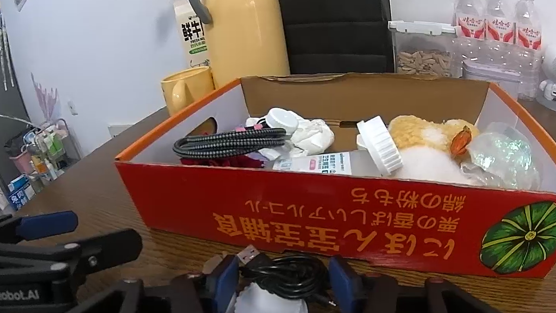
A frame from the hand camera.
Input: Is the claim 'the white bottle cap at <378, 140> is not on the right side of the photo' correct?
Output: no
Input: From which side should air be blown at the white bottle cap at <378, 140> to move it away from the photo's middle, right or left?
Output: left
Input: In the picture, is moving to the red cardboard box at <417, 225> from the centre a move away from or towards the left edge?
Output: away from
Input: Someone sees this photo directly on a screen. Which half, left or right, should they look at to find the part of the red cardboard box at <417, 225>?
Output: right
